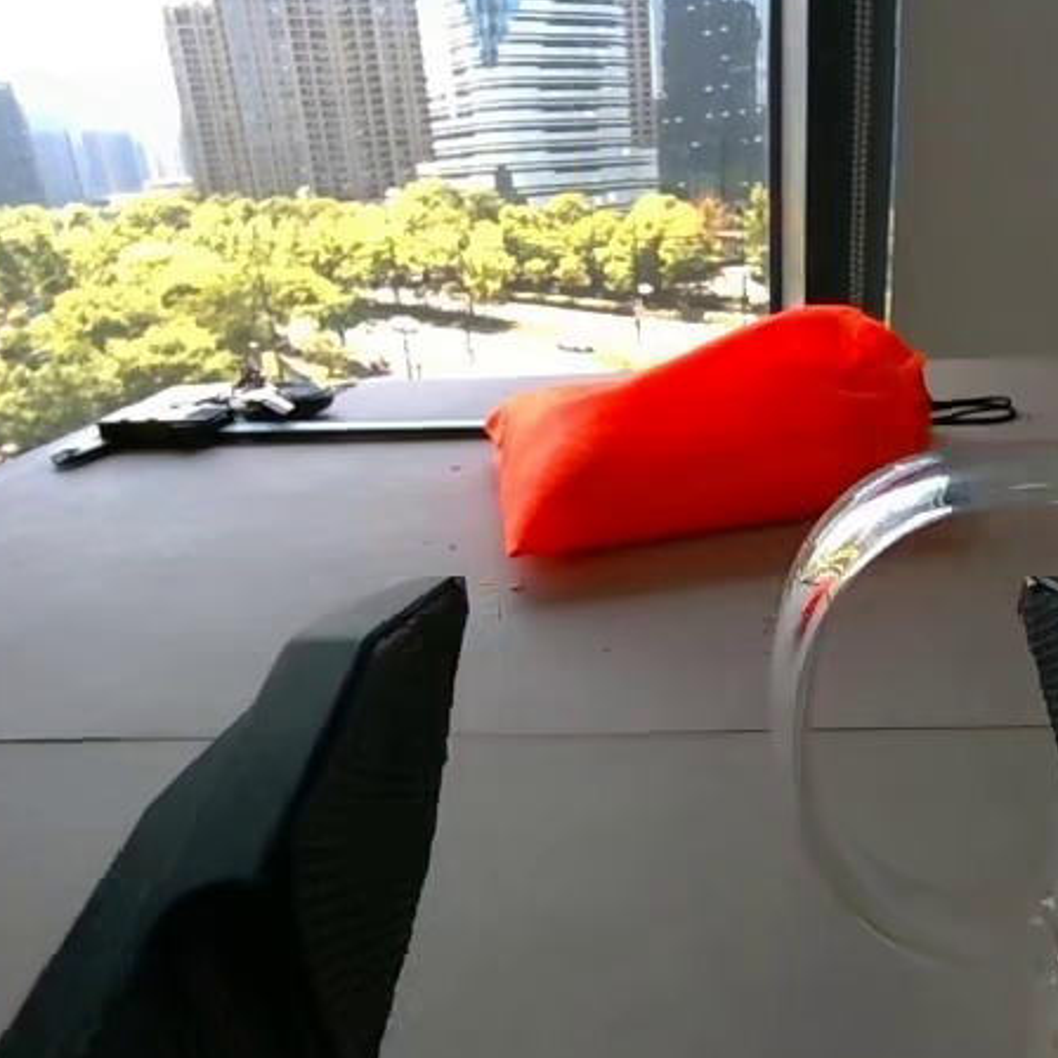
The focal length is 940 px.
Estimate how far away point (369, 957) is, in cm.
7.1
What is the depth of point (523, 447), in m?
0.335
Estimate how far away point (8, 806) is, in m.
0.207
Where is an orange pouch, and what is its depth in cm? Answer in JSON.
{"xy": [752, 430], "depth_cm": 31.7}
